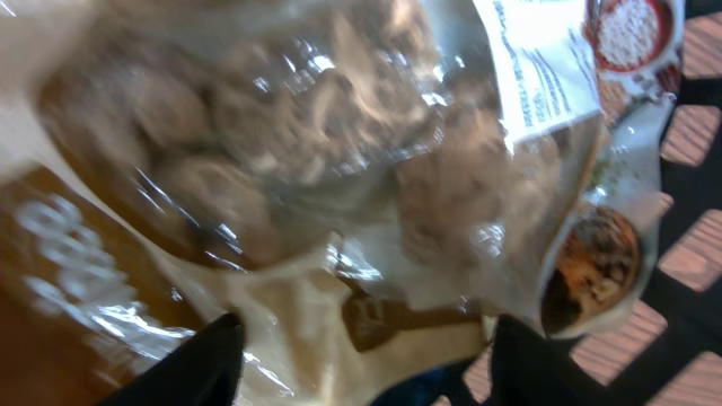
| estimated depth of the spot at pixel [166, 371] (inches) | 2.5 |
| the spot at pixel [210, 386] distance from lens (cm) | 7.6 |
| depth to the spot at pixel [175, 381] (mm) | 63 |
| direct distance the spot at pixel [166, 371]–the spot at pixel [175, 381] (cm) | 0.3 |
